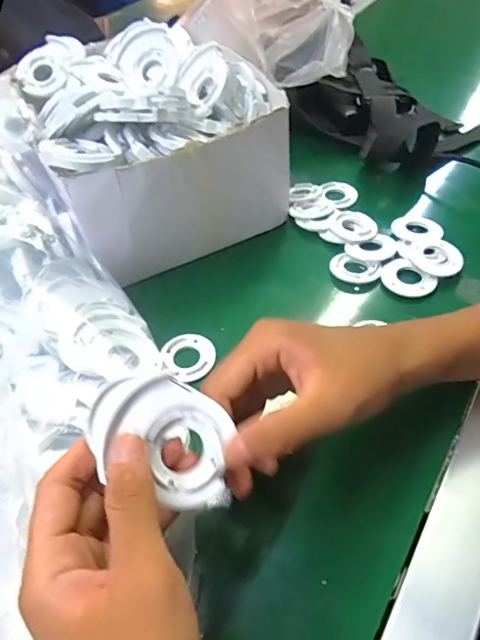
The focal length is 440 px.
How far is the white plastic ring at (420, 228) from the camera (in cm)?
40.1
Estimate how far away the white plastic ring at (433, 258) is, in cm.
37.4
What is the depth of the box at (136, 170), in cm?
41.3
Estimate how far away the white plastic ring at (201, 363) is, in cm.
34.2
